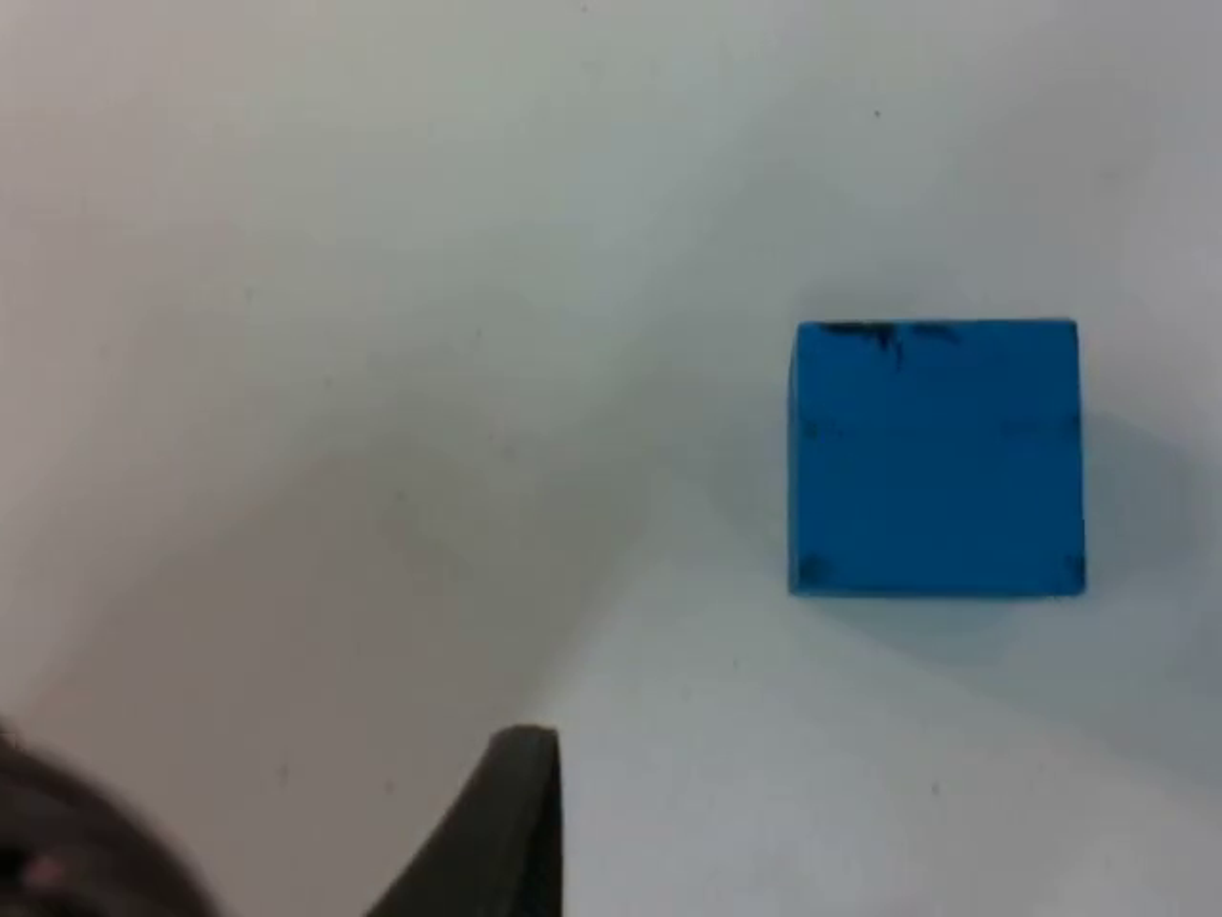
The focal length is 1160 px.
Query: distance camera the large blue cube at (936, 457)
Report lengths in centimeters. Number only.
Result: 20.8
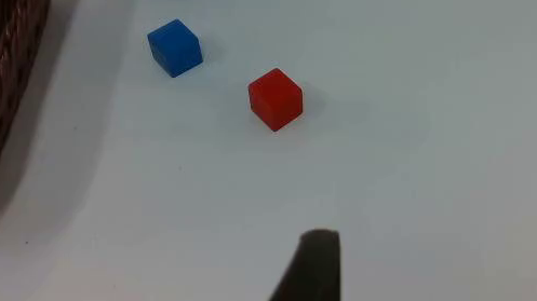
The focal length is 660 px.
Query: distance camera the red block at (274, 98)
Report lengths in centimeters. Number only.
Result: 47.4
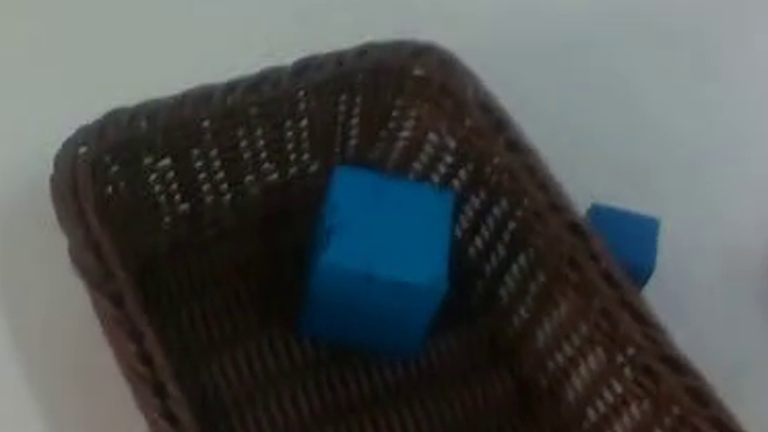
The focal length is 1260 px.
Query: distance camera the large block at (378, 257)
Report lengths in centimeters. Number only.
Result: 48.0
